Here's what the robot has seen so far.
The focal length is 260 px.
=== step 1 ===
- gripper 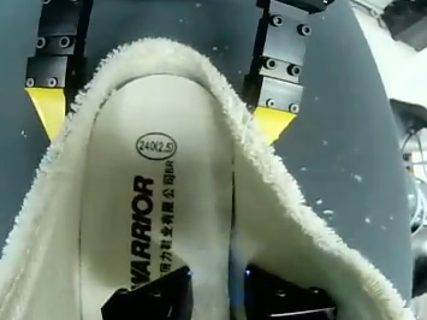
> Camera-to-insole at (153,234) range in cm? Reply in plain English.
In this image, the depth of the insole at (153,234) is roughly 10.5 centimeters.
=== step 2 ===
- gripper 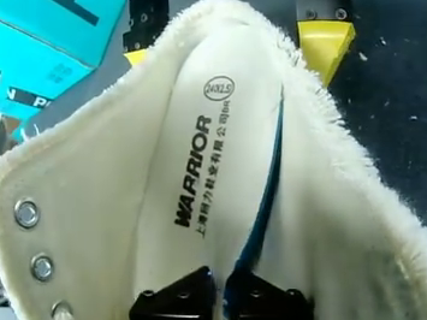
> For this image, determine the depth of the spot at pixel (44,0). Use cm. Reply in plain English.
The range from the camera to the spot at pixel (44,0) is 18.3 centimeters.
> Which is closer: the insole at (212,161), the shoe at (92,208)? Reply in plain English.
From the camera's viewpoint, the closer of the insole at (212,161) and the shoe at (92,208) is the shoe.
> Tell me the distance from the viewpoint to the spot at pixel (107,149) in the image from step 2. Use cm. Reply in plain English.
The spot at pixel (107,149) in the image from step 2 lies at roughly 9.6 centimeters from the camera.
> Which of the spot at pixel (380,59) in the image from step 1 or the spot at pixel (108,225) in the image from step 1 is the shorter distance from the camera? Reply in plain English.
Out of the spot at pixel (380,59) in the image from step 1 and the spot at pixel (108,225) in the image from step 1, closest to the camera is the spot at pixel (108,225) in the image from step 1.
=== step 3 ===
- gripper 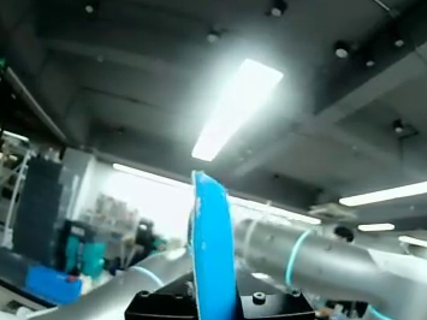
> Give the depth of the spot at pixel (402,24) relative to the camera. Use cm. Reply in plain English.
The spot at pixel (402,24) has a depth from the camera of 132.9 centimeters.
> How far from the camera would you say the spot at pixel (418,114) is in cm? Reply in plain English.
The spot at pixel (418,114) lies at roughly 215.7 centimeters from the camera.
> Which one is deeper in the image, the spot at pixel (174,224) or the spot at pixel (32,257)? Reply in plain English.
Between the spot at pixel (32,257) and the spot at pixel (174,224), the greater distance from the camera belongs to the spot at pixel (174,224).
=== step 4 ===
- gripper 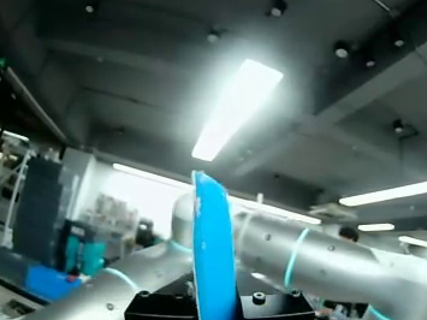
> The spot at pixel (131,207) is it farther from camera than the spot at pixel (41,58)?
Yes.
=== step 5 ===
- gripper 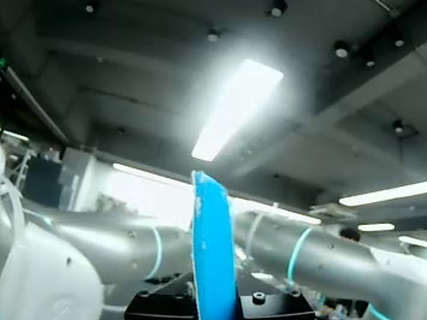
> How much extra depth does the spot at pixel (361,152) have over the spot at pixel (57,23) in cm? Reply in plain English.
The difference in camera distance, the spot at pixel (361,152) minus the spot at pixel (57,23), is 73.1 centimeters.
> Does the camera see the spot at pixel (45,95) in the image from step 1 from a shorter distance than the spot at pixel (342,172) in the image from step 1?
Yes.
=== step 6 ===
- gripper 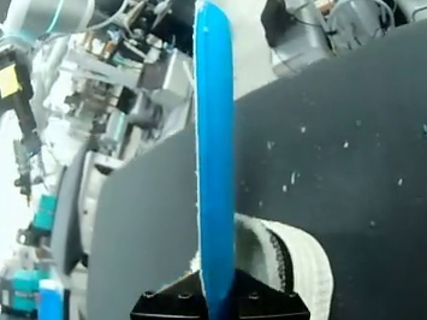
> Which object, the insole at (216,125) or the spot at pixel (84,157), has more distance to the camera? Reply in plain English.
Between the insole at (216,125) and the spot at pixel (84,157), the object deeper in the scene is the spot at pixel (84,157).
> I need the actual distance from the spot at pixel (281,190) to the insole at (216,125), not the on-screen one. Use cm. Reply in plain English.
The 3D distance between the spot at pixel (281,190) and the insole at (216,125) comes to 12.0 centimeters.
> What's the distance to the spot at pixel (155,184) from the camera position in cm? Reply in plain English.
In this image, the depth of the spot at pixel (155,184) is roughly 34.6 centimeters.
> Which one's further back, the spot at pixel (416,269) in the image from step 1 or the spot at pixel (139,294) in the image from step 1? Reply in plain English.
Of the spot at pixel (416,269) in the image from step 1 and the spot at pixel (139,294) in the image from step 1, the more distant from the viewpoint is the spot at pixel (416,269) in the image from step 1.
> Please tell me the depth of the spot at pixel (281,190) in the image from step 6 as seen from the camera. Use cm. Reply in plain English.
In camera coordinates, the spot at pixel (281,190) in the image from step 6 has a depth of 17.8 centimeters.
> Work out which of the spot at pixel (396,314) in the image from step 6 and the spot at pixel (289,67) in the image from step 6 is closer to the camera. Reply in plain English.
Between the spot at pixel (289,67) in the image from step 6 and the spot at pixel (396,314) in the image from step 6, the nearer to the camera turns out to be the spot at pixel (396,314) in the image from step 6.
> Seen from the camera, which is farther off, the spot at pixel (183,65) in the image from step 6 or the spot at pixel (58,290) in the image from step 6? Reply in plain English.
In terms of distance to the camera, between the spot at pixel (183,65) in the image from step 6 and the spot at pixel (58,290) in the image from step 6 the larger belongs to the spot at pixel (183,65) in the image from step 6.
